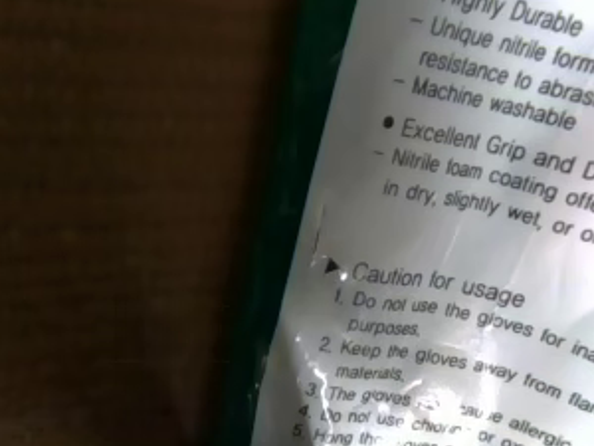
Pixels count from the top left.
[request] Is the point at x=585, y=405 further away from the camera than the point at x=16, y=72? Return JSON.
[reply] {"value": true}
[request] So how far away from us is the point at x=270, y=385 in this picture in m? Return JSON.
[reply] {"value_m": 0.086}
[request] What is the depth value of the point at x=319, y=341 in m? Return JSON.
[reply] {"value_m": 0.086}
